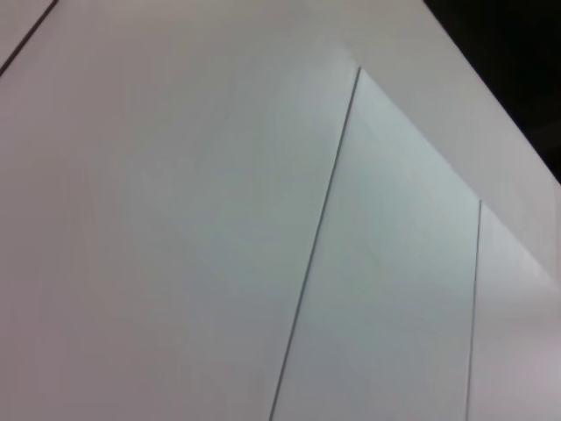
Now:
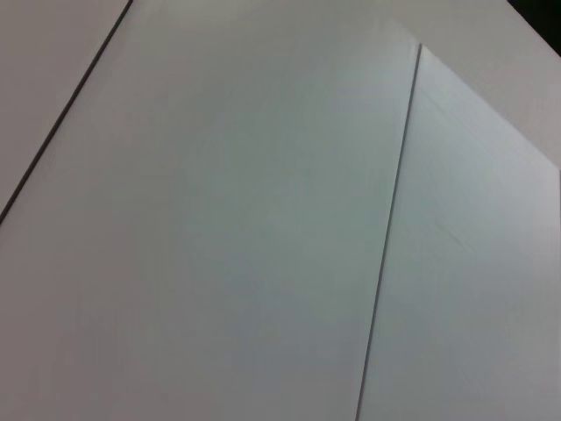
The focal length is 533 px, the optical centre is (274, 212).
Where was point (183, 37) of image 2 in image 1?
[119, 32]
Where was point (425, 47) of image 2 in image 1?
[364, 71]
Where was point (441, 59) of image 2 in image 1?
[378, 83]
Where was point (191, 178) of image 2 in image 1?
[113, 181]
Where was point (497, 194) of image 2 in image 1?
[419, 219]
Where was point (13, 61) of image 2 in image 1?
out of view
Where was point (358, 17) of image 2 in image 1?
[302, 34]
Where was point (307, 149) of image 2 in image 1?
[239, 161]
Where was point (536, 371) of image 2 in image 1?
[441, 394]
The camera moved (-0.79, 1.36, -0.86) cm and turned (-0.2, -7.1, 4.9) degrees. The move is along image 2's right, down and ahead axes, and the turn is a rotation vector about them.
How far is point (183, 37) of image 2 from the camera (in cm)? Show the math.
Match in image 1: (119, 32)
Lens distortion: small
Without the rotation = (119, 32) rotated by (0.2, 7.1, -4.9) degrees = (174, 46)
Parallax in x = 174 − 183 = -9 px, too small to triangulate
Depth ≈ 58.3 cm
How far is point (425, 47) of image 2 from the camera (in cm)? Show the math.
Match in image 1: (364, 71)
Lens distortion: small
Without the rotation = (364, 71) rotated by (0.2, 7.1, -4.9) degrees = (421, 55)
Parallax in y = 55 − 47 = 8 px, too small to triangulate
Depth ≈ 87.3 cm
